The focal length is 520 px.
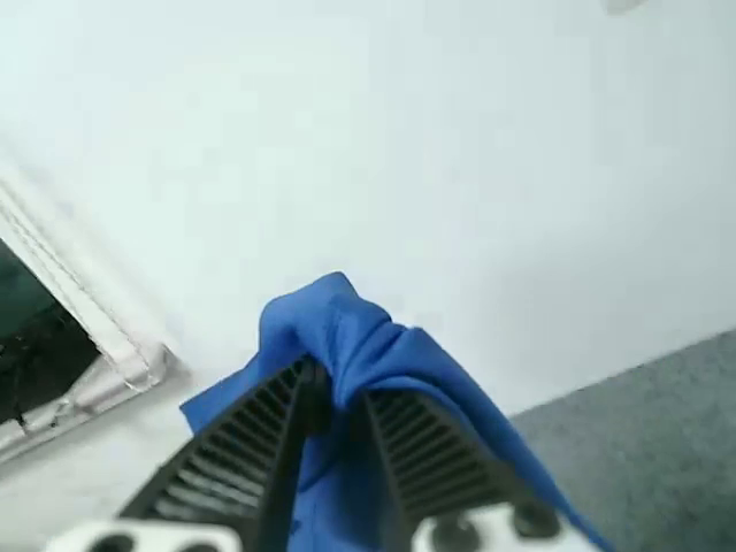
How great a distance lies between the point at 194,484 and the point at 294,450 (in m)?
0.024

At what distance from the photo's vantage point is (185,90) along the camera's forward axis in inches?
18.32

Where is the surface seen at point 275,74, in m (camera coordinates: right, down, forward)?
(-0.080, -0.178, 0.457)

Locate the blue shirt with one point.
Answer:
(346, 323)

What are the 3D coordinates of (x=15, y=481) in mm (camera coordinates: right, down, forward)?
(-459, 267, 678)

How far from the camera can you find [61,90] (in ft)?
1.523

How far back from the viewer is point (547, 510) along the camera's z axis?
0.077m

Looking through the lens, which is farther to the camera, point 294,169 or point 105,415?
point 105,415

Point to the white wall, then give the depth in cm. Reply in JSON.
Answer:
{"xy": [460, 138], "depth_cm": 47.2}

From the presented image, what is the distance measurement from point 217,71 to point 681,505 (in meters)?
0.538

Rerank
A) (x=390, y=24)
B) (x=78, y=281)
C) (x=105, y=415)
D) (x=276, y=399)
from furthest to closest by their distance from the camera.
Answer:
1. (x=105, y=415)
2. (x=78, y=281)
3. (x=390, y=24)
4. (x=276, y=399)

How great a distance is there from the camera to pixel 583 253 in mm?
515

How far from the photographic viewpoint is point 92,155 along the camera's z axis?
49.0 centimetres

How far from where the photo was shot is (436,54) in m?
0.445

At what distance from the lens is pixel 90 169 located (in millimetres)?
495

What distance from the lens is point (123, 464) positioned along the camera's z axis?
662mm

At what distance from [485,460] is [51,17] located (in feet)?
1.708

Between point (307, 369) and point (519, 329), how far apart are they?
470mm

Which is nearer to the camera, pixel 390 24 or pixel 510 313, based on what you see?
pixel 390 24
